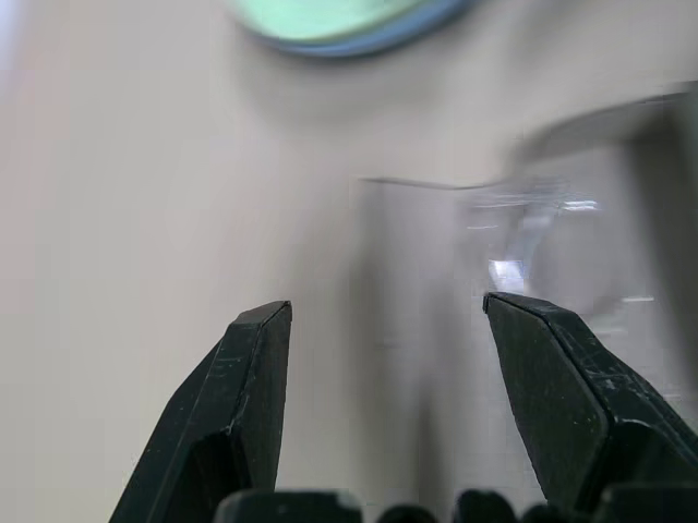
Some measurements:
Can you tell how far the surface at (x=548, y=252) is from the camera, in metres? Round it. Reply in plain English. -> The surface at (x=548, y=252) has a depth from the camera of 0.17 m.
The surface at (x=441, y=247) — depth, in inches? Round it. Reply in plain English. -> Relative to the camera, the surface at (x=441, y=247) sits at a depth of 7 in.
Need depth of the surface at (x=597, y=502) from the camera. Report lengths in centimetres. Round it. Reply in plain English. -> The camera is separated from the surface at (x=597, y=502) by 6 cm.
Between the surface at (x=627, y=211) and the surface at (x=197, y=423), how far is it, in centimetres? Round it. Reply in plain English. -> distance from the surface at (x=197, y=423) to the surface at (x=627, y=211) is roughly 17 cm
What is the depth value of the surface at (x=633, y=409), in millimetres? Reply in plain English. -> The depth of the surface at (x=633, y=409) is 61 mm.
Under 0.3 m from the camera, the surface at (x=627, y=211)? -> Yes.
